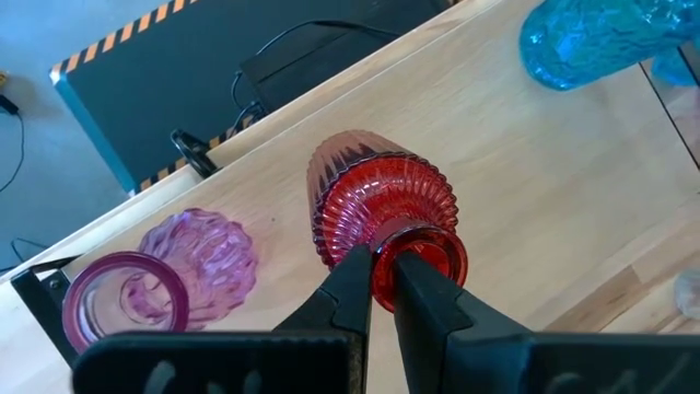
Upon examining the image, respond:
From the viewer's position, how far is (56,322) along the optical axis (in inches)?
7.04

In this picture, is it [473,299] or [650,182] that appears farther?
[650,182]

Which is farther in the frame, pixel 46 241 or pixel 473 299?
pixel 46 241

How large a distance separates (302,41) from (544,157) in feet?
2.007

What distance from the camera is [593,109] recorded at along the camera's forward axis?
0.825 feet

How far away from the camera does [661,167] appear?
0.258 meters

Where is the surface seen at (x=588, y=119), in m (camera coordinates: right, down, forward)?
(0.169, -0.057, 0.251)

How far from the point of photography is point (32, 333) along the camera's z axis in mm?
338

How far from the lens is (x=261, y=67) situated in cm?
71.4

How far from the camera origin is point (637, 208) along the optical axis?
256mm

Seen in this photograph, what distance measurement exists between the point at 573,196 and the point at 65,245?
1.452ft

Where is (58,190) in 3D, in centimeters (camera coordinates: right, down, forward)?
(-93.9, -3.0, 112.0)

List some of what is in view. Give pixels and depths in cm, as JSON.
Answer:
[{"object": "red vase", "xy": [377, 208], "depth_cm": 11.3}]

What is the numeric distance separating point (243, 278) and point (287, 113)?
23.2 centimetres

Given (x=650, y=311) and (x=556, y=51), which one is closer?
(x=556, y=51)

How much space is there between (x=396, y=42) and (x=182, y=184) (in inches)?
10.52

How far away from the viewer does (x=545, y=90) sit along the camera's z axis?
24.7 cm

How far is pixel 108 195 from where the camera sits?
44.81 inches
